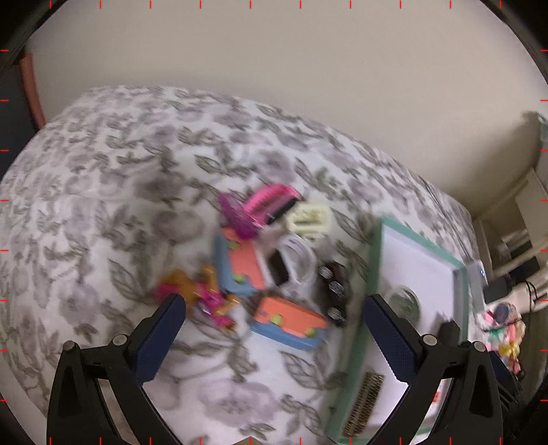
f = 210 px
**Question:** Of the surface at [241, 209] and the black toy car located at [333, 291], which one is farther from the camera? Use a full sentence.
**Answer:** Of the black toy car located at [333, 291] and the surface at [241, 209], the camera is farther from the surface at [241, 209].

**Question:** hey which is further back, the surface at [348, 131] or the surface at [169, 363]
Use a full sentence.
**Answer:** For the surface at [348, 131] versus the surface at [169, 363], the deeper object is the surface at [348, 131].

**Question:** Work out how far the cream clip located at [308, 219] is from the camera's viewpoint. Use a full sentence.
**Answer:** Looking through the camera, the cream clip located at [308, 219] is about 24.2 cm away.

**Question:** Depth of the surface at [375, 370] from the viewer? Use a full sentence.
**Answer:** The camera is separated from the surface at [375, 370] by 19.2 cm.

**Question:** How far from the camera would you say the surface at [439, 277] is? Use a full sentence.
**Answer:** The camera is separated from the surface at [439, 277] by 27.6 cm.

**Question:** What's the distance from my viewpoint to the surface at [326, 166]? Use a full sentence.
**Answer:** From where the picture was taken, the surface at [326, 166] is about 32.6 cm away.

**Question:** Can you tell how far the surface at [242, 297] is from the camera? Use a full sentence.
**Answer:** Seen from the camera, the surface at [242, 297] lies at a depth of 21.0 cm.

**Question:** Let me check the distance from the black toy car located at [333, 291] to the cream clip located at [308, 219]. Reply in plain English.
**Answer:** Straight-line distance, the black toy car located at [333, 291] to the cream clip located at [308, 219]: 8.7 cm.

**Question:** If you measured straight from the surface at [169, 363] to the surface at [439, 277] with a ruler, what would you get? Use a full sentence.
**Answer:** The Euclidean distance from the surface at [169, 363] to the surface at [439, 277] measures 40.8 cm.

